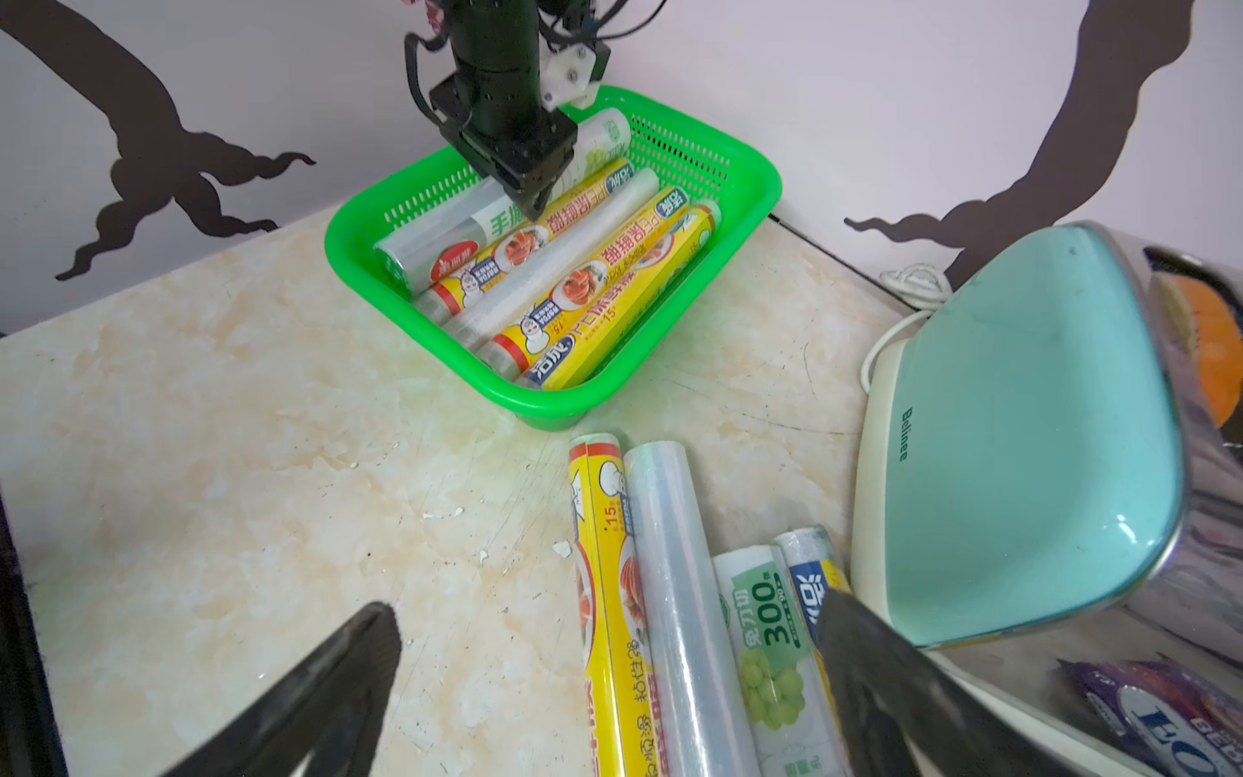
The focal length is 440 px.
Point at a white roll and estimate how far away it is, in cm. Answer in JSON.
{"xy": [709, 746], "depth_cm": 22.5}
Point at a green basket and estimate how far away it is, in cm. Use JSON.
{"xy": [693, 155], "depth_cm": 47.8}
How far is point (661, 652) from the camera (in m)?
0.253
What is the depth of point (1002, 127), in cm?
39.7
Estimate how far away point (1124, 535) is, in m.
0.169
